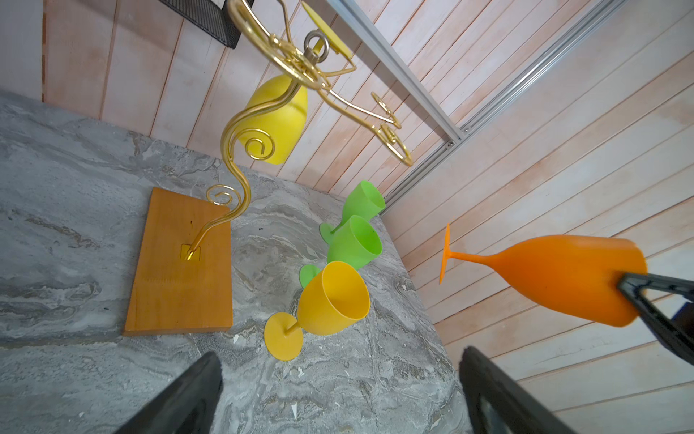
1. Confirm or deny: the yellow disc located at (x=283, y=345) is wider than 1.9 in. Write 1 for yes and 0 for no.
1
